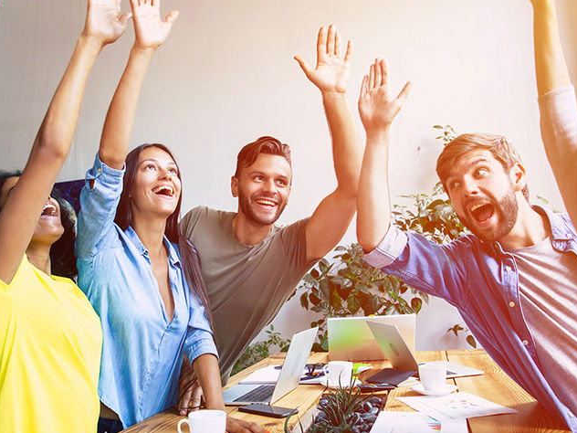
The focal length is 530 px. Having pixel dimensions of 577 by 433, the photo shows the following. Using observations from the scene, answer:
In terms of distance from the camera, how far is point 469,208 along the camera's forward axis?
1.37m

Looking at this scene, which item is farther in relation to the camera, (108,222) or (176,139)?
(176,139)

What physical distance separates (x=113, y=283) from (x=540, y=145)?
1.34m

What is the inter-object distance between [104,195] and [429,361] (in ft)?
4.30

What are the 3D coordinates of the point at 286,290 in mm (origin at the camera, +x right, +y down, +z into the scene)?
(-10, 266, 1925)

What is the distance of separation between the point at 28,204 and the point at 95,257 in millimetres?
416

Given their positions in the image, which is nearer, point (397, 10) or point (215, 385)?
point (215, 385)

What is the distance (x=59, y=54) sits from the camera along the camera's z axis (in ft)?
6.54

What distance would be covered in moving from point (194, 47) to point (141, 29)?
57cm

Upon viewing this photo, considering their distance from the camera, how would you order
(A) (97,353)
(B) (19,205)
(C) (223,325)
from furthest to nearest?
(C) (223,325) → (A) (97,353) → (B) (19,205)

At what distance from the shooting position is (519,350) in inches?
53.2

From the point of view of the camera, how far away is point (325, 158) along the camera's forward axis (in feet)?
6.64

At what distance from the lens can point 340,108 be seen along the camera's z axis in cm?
167

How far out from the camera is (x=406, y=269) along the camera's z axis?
1.49 metres

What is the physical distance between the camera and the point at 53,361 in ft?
4.32

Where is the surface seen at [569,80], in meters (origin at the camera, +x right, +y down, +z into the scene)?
(0.57, -0.28, 1.14)

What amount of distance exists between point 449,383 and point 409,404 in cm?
28

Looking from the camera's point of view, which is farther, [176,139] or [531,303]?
[176,139]

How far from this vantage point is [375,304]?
2.20m

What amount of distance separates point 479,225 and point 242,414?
80 centimetres

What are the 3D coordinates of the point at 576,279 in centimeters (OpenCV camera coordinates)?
(65, 14, 126)

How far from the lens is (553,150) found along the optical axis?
112 cm

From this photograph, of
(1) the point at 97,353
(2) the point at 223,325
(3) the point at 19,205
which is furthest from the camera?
(2) the point at 223,325
